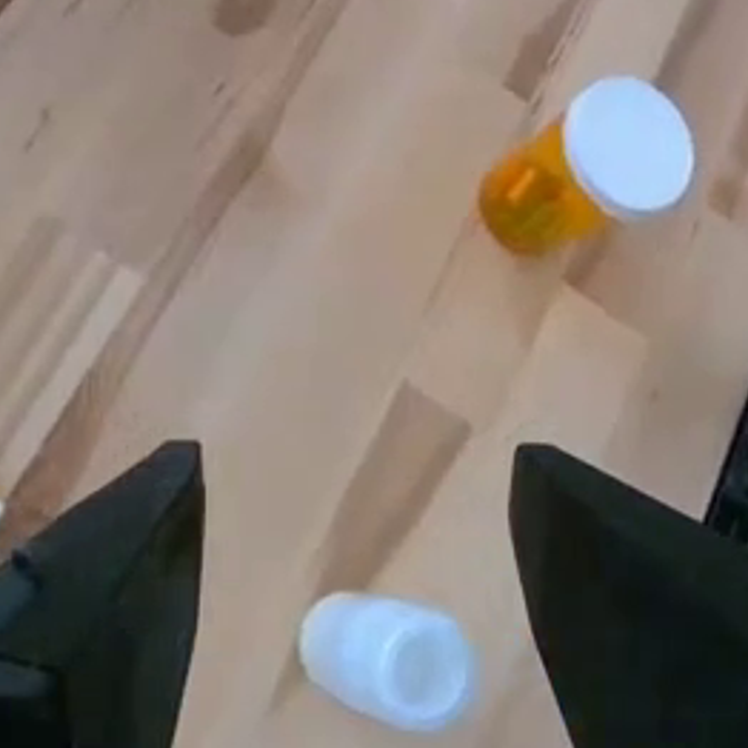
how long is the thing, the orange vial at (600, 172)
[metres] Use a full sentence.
Measured along its longest side, the orange vial at (600, 172) is about 0.074 meters.

